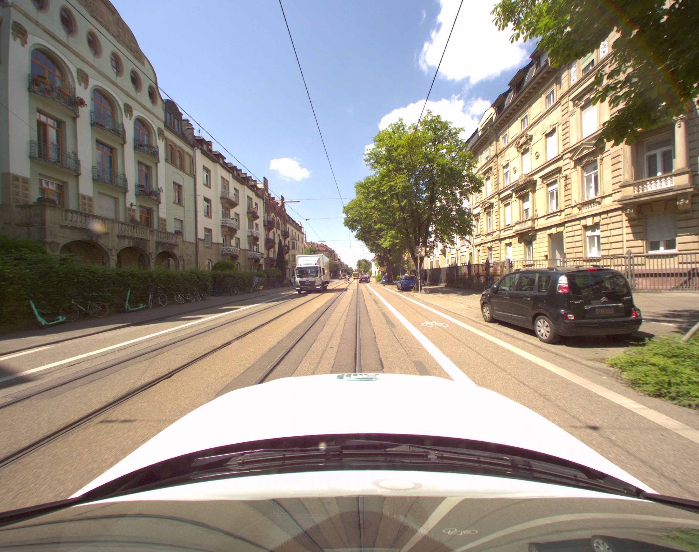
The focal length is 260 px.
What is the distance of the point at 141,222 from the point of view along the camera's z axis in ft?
68.1

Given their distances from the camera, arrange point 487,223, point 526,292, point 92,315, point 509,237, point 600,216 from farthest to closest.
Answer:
point 487,223
point 509,237
point 600,216
point 92,315
point 526,292

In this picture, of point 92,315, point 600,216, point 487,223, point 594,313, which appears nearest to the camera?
point 594,313

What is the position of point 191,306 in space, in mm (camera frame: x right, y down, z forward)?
(-9222, 1779, 14764)

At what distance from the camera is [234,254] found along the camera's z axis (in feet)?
110

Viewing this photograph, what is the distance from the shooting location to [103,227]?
15.6 metres

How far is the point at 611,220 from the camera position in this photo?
49.3 feet

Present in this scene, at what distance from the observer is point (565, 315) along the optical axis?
526 cm

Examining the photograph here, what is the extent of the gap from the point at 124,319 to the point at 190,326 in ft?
13.2

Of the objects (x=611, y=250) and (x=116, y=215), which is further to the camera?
(x=116, y=215)

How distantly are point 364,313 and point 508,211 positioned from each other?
74.7 ft

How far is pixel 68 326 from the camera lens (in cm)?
914

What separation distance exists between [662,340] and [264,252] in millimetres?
49665

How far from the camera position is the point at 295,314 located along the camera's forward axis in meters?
10.3

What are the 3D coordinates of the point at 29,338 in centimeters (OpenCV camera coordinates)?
(-945, 183, 761)

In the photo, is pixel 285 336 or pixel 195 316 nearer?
pixel 285 336

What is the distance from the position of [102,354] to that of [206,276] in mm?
14295

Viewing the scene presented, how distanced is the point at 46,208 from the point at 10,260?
622cm

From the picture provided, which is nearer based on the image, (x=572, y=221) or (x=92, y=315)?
(x=92, y=315)

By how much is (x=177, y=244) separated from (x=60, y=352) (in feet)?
60.8

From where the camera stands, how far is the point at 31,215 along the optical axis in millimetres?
12914

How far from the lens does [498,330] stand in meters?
7.28

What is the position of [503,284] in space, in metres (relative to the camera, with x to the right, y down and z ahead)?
(4.20, 0.27, 7.37)
